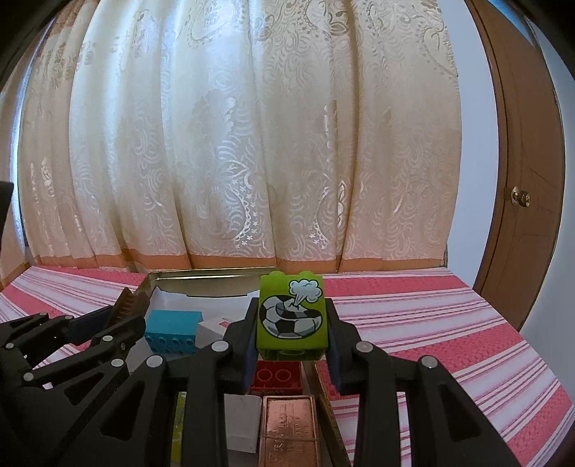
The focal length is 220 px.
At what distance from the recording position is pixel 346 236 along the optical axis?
366 millimetres

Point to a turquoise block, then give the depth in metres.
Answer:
[172,329], 0.195 metres

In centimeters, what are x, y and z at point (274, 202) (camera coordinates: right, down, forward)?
(-2.4, -7.1, 34.6)

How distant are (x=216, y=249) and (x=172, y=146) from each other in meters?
0.194

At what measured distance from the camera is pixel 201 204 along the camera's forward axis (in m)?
0.335

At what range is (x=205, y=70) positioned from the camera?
232mm

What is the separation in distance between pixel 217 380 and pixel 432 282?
419 mm

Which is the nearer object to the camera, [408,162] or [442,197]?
[408,162]

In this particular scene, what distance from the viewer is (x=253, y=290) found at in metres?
0.311

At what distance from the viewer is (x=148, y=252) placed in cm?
35.7

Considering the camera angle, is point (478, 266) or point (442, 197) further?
point (478, 266)

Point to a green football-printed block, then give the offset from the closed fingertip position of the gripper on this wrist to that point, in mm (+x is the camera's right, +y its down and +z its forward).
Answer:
[291, 312], offset (0, -7, -33)

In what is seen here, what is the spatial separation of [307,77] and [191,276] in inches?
13.33

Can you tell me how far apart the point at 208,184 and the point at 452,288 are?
47.4 cm

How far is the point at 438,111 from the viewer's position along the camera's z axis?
0.842 feet

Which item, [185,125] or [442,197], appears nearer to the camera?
[185,125]

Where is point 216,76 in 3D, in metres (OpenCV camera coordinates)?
(-0.106, -0.246, 0.236)

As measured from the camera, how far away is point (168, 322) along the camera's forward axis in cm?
20.2

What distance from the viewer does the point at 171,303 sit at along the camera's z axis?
27.6 cm
